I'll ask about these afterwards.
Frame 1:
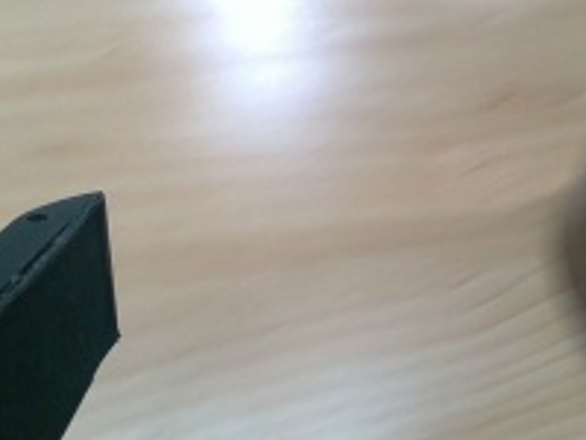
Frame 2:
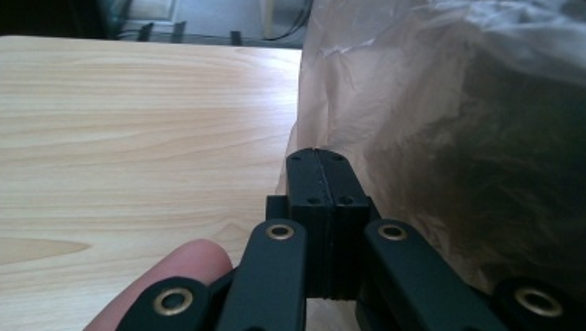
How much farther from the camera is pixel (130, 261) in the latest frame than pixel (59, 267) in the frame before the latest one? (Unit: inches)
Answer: 3.8 inches
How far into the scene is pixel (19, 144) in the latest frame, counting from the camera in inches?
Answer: ~8.2 inches
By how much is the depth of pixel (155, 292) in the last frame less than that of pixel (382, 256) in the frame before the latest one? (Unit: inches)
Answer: 7.4 inches
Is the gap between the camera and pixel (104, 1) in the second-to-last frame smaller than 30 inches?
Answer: Yes
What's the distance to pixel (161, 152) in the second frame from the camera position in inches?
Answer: ~8.7 inches
